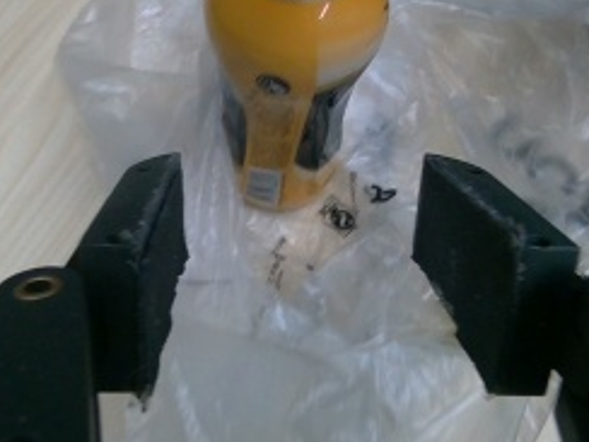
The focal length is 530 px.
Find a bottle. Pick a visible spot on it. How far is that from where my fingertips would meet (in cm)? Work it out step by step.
Where the fingertips would meet: pixel (300, 197), depth: about 11.4 cm
Bottle: pixel (298, 54), depth: about 15.4 cm
Forward = object depth - fingertip depth = 15.4 - 11.4 = 4.0 cm
Right of the fingertips: about 0.3 cm
Down from the fingertips: about -3.9 cm
Straight-line distance = sqrt(forward^2 + right^2 + down^2) = sqrt(4.0^2 + 0.3^2 + (-3.9)^2) = 5.6 cm
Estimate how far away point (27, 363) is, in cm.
5.4
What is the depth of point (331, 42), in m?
0.153
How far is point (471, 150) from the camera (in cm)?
28.2
